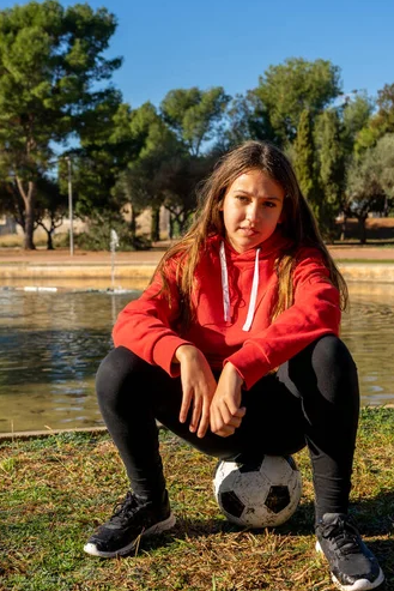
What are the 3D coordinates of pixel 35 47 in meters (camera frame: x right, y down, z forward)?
(-7.37, -11.30, 34.56)

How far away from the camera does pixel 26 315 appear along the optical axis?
11.8m

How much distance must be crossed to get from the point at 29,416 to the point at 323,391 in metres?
3.25

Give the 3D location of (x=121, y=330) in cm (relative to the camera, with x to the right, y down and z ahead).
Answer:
(-24, 11, 240)

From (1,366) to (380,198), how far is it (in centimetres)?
3818

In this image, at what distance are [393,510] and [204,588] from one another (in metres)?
0.87

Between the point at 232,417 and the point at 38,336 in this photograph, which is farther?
the point at 38,336

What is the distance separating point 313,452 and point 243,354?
37 centimetres

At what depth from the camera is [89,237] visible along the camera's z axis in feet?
122

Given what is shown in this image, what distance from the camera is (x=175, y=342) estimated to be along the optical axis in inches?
89.3

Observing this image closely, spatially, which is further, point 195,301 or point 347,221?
point 347,221

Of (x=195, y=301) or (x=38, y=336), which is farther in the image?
(x=38, y=336)

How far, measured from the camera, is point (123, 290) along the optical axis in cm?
1621

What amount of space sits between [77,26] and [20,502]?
37869 mm

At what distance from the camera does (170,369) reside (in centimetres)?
225

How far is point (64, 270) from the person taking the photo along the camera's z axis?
2152 cm

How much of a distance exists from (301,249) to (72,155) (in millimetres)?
38070

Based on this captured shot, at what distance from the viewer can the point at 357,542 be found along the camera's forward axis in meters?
2.15

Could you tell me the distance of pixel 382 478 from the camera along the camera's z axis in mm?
2984

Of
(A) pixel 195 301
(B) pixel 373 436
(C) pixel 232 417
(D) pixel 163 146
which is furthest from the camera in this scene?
(D) pixel 163 146

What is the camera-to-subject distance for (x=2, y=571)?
7.12 ft

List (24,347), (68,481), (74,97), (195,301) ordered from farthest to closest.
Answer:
(74,97)
(24,347)
(68,481)
(195,301)

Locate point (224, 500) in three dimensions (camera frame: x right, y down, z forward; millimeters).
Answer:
(91, 674, 2540)
